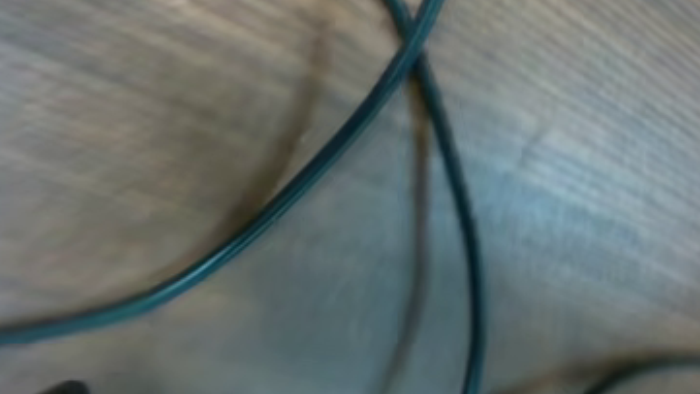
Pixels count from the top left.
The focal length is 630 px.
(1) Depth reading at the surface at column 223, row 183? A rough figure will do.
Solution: Approximately 12 cm
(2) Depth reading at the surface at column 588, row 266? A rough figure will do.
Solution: Approximately 17 cm
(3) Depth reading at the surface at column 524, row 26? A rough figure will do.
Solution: Approximately 14 cm
